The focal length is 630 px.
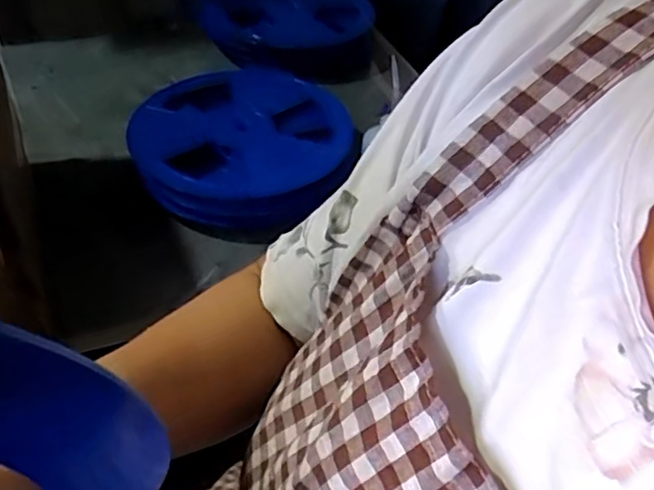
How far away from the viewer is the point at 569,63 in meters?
0.234

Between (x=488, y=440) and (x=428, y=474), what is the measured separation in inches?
0.89

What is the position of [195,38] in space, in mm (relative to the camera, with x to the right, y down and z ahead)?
(-270, -424, 1299)

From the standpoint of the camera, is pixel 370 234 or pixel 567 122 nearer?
pixel 567 122

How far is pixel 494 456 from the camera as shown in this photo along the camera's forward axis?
0.665 feet

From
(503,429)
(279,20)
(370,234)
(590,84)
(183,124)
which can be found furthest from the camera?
(279,20)

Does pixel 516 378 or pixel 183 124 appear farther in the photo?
pixel 183 124

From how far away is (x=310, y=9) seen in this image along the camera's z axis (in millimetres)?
1227

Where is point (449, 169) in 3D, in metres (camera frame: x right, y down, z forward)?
(0.048, -0.030, 0.249)

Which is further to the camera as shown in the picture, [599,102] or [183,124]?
[183,124]

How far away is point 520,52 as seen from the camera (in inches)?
9.78

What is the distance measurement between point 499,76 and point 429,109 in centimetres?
4.1

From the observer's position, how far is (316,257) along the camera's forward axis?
0.335 m

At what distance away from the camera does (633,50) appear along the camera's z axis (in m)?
0.222

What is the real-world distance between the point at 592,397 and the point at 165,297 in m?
0.817

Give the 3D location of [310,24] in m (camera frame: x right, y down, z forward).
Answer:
(-0.032, -0.422, 1.210)

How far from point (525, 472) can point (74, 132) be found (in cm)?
100.7

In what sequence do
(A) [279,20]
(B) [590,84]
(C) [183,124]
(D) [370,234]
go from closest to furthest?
(B) [590,84] < (D) [370,234] < (C) [183,124] < (A) [279,20]

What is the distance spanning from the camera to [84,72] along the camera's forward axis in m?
1.205

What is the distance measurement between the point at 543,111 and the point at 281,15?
1.073m

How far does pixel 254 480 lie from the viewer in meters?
0.298

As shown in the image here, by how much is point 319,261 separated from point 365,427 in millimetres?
121

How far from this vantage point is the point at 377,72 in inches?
48.39
